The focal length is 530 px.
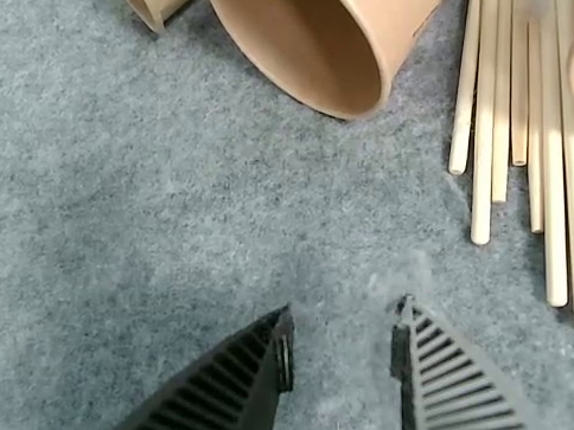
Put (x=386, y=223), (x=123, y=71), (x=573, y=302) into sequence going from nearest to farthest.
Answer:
(x=573, y=302), (x=386, y=223), (x=123, y=71)

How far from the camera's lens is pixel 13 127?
0.253m

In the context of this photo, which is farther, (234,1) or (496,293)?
(234,1)

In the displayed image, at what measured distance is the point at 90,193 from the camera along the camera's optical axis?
0.743 ft

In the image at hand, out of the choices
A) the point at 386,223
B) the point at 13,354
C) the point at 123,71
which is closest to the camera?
the point at 386,223

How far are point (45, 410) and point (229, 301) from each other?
3.10 inches

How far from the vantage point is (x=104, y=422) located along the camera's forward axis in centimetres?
18.9

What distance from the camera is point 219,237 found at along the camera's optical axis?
20.1 cm

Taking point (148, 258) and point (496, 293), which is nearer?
point (496, 293)

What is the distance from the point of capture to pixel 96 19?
0.261 meters

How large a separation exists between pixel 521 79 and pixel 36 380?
20.4 cm

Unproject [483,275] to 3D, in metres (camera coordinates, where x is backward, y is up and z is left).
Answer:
(-0.167, -0.019, -0.062)

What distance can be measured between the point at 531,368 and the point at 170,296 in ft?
0.410

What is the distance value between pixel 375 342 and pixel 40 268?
13.8 centimetres

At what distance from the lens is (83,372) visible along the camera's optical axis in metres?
0.199

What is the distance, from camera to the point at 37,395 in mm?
201

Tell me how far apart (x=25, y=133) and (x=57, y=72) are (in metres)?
0.032

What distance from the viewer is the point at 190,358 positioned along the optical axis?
7.39 inches

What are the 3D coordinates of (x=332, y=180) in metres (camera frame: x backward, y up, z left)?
(-0.195, 0.013, -0.017)

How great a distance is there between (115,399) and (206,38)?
15.0cm

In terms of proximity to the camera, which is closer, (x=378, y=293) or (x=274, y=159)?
(x=378, y=293)

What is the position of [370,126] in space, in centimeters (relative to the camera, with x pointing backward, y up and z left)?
(-19.7, 3.3, -3.1)

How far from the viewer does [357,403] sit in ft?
0.542
